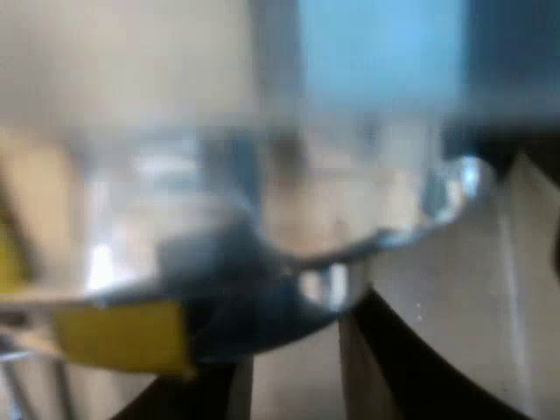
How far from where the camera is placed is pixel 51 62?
17.3 cm

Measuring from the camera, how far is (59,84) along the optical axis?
6.81 inches

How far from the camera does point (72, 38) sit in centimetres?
17.4

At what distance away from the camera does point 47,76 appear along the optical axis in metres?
0.173

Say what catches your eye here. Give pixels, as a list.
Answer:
- clear glass vessel [289, 192]
